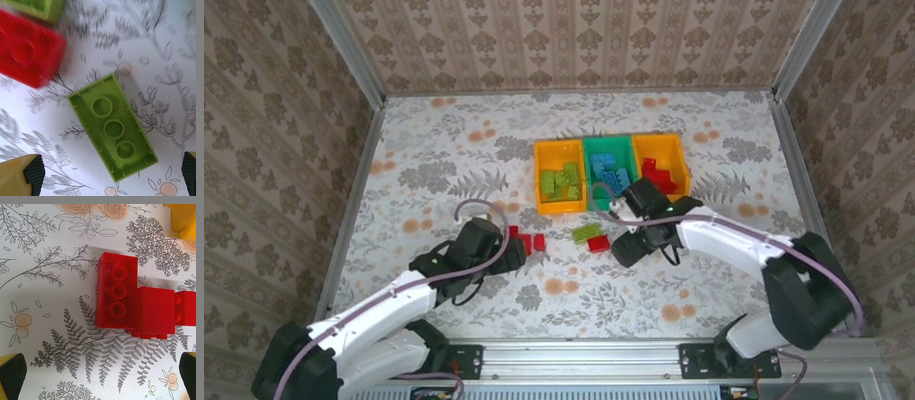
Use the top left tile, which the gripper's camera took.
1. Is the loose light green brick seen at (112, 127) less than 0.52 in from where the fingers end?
no
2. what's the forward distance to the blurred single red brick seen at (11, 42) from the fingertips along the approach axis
3.1 cm
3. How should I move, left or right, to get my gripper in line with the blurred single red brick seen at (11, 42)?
left
